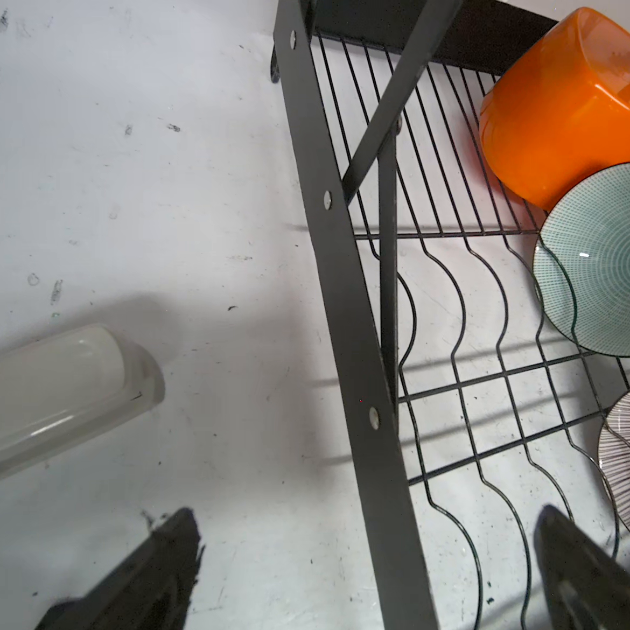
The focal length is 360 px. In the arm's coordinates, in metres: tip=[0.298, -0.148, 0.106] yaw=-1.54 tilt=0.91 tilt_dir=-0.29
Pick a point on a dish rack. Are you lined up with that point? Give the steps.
Dish rack: at (476, 400)
Where the gripper would land if lowered vertically: (288, 500)
Gap right in the picture ≈ 0.113 m
Gap up in the picture ≈ 0.050 m
Picture right, in the arm's axes = (cos(yaw), sin(yaw)) = (cos(-1.54), sin(-1.54)) = (0.031, -1.000)
Picture up, in the arm's axes = (-sin(yaw), cos(yaw)) = (1.000, 0.031)
Move = gap right · picture right + gap up · picture up = 0.113 · (0.031, -1.000) + 0.050 · (1.000, 0.031) = (0.054, -0.111) m
Target = tip + move = (0.298, -0.148) + (0.054, -0.111) = (0.352, -0.259) m
Distance to move = √(0.054² + (-0.111)²) = 0.123 m
Lined up (within 0.02 m)? 0.123 ≥ 0.02, so no
